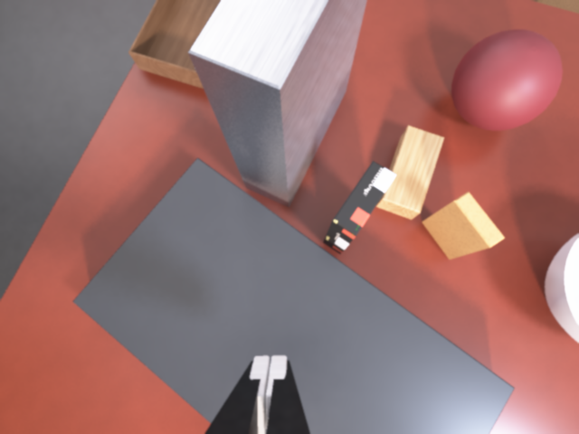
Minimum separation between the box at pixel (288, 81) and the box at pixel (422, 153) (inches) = 2
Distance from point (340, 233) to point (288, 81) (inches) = 4
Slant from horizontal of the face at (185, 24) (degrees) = 0
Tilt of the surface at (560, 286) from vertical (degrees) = 7
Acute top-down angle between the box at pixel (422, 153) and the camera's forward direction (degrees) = 26
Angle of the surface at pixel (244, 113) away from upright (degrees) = 0
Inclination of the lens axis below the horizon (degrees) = 76
